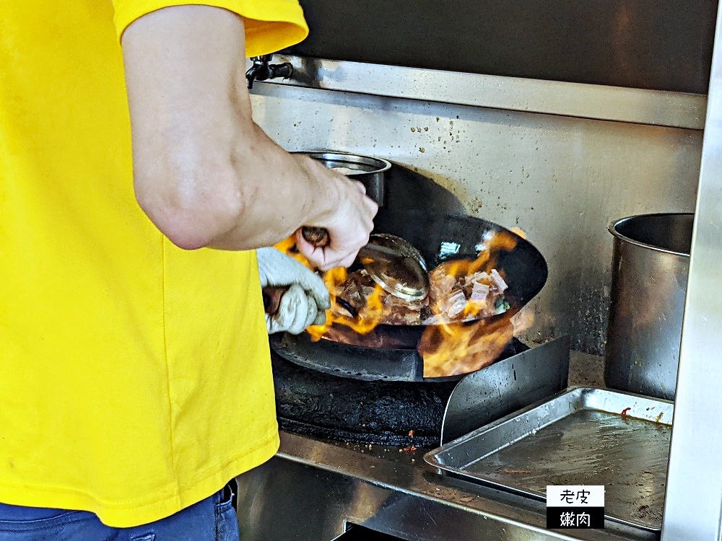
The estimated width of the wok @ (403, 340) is 0.34 m.
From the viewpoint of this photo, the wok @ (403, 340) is 1.79 m away.
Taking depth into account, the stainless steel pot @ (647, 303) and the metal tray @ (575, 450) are 0.23 m apart.
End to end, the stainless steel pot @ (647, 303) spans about 0.25 m.
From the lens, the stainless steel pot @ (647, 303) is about 1.86 m away.
